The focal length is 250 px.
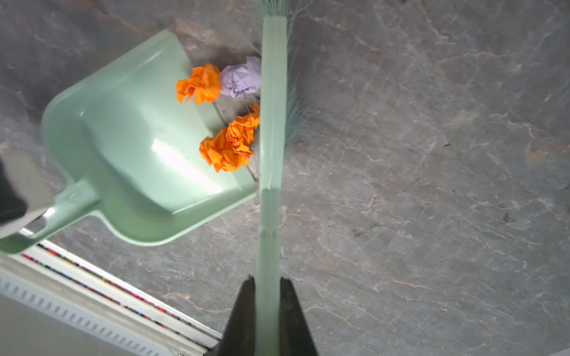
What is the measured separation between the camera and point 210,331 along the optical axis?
0.366m

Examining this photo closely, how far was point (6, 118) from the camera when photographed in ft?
0.641

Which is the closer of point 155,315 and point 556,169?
point 556,169

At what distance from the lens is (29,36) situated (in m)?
0.165

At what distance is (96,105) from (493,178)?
354 millimetres

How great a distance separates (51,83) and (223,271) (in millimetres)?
241

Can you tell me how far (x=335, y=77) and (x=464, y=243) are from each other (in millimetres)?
221

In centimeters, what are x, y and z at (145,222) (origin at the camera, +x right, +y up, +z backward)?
(-13.5, -4.0, -23.2)

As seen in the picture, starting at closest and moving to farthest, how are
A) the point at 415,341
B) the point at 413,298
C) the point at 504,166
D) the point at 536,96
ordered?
the point at 536,96 → the point at 504,166 → the point at 413,298 → the point at 415,341

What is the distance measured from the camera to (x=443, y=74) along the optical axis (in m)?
0.194

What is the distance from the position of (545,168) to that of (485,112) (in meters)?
0.085

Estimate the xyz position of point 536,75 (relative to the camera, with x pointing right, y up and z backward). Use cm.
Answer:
(18.9, 7.4, -19.7)

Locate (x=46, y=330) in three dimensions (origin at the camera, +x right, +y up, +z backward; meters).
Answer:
(-0.352, -0.210, -0.356)

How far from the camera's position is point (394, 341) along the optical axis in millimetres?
373

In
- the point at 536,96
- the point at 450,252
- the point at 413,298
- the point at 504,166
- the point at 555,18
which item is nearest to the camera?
the point at 555,18

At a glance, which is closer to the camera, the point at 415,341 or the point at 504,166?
the point at 504,166

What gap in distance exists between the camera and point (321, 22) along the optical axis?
6.75 inches

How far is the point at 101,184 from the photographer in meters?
0.209

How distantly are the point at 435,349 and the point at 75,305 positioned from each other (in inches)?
19.54

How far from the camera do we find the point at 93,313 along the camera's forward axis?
33.6cm

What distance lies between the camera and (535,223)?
27.2 centimetres

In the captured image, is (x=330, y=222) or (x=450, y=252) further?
(x=450, y=252)

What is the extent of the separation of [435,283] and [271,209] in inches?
11.54
